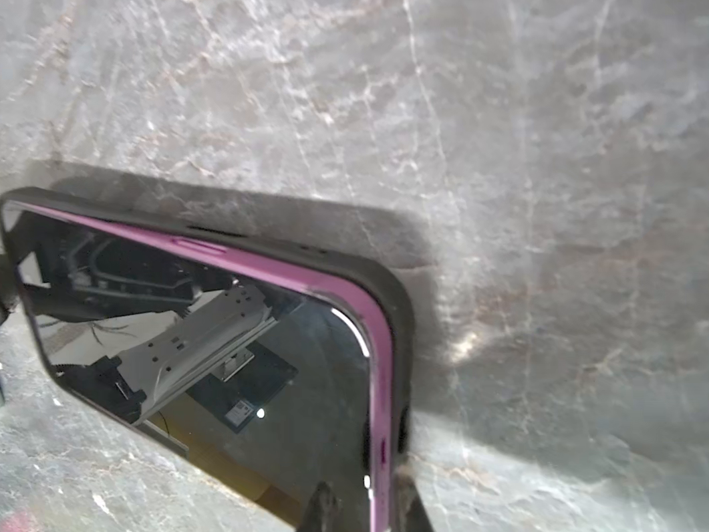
the surface at (164, 217) depth (from camera)	12.9 centimeters.
the surface at (4, 269) depth (from camera)	17.2 centimeters.
the dark phone case seen at (399, 311) depth (from camera)	10.0 centimeters.
the surface at (474, 489) depth (from camera)	11.2 centimeters.
the surface at (194, 59) depth (from camera)	10.9 centimeters.
the surface at (417, 270) depth (from camera)	9.9 centimeters.
the surface at (452, 52) camera distance	8.1 centimeters.
est. distance the dark phone case seen at (399, 311) to the surface at (474, 489)	4.7 centimeters.
